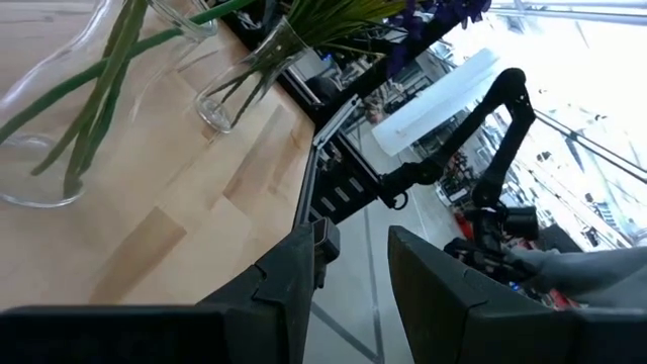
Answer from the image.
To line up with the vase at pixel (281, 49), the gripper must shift left.
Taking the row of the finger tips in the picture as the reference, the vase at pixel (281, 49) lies above it.
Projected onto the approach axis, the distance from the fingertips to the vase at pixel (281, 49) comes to 26.5 centimeters.
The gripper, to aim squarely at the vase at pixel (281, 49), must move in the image up.
